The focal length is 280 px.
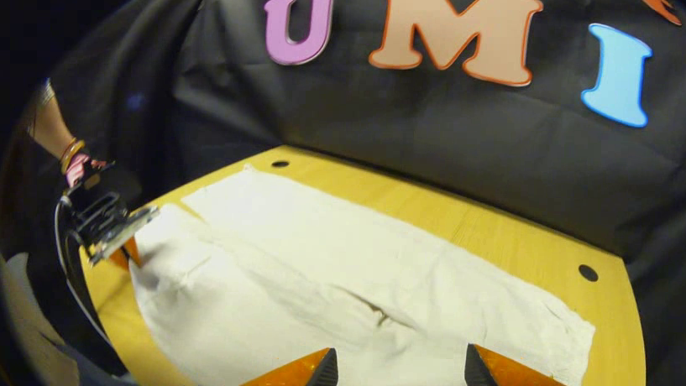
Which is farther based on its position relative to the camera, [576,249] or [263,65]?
[263,65]

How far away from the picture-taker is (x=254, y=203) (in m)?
0.530

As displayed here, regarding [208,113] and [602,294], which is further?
[208,113]

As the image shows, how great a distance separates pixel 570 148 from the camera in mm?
380

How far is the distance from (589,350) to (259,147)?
0.965 metres

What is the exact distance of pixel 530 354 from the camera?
20.3 centimetres

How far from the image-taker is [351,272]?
355mm

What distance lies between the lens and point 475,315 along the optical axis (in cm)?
27.1

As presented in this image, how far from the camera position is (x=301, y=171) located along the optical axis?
0.687m

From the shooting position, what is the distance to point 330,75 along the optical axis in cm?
58.2

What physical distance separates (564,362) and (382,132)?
59.6 cm

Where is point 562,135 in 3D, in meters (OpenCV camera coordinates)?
(0.403, -0.151, 0.381)

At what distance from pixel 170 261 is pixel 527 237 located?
65.9cm

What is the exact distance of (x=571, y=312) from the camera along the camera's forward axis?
24.9cm

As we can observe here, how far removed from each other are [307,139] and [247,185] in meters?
0.219

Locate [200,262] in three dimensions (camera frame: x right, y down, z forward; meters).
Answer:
(-0.227, 0.106, 0.364)

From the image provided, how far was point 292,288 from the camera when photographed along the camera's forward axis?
1.061ft

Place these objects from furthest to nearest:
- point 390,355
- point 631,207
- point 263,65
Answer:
1. point 263,65
2. point 631,207
3. point 390,355

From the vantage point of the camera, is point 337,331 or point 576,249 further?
point 576,249

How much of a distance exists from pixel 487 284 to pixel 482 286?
0.040 ft

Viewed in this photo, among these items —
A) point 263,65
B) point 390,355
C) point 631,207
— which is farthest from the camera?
point 263,65

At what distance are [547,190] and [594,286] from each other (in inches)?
9.68

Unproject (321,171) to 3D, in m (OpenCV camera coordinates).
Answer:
(-0.057, -0.063, 0.688)
